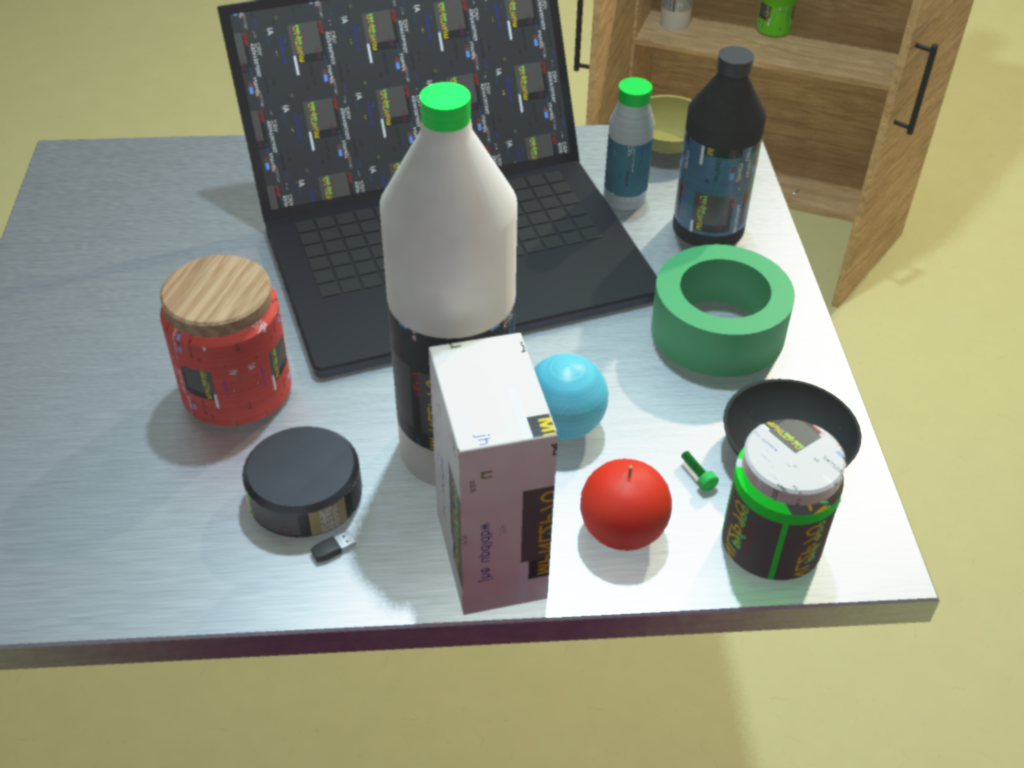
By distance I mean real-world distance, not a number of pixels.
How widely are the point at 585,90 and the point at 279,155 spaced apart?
1804 mm

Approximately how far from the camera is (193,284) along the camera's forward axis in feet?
2.91

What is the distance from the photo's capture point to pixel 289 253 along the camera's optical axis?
107.1cm

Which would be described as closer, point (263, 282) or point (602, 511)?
point (602, 511)

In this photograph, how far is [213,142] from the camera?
1215 mm

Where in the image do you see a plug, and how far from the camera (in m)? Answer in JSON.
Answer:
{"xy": [333, 546], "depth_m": 0.846}

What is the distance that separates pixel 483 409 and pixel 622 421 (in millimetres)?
251

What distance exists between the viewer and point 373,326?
1003 millimetres

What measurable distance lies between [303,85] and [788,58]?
1.44m

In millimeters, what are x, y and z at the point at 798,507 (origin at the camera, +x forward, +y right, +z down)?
(780, 189, 81)

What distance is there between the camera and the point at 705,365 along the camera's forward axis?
97.7cm

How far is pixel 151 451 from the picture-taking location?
3.009ft

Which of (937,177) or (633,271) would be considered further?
(937,177)

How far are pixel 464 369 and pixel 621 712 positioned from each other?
1.03 m

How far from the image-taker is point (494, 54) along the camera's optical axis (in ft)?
3.71

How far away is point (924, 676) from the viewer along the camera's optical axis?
1.69 meters

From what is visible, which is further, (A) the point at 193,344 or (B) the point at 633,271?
(B) the point at 633,271

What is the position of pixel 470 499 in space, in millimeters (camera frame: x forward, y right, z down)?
(728, -25, 71)
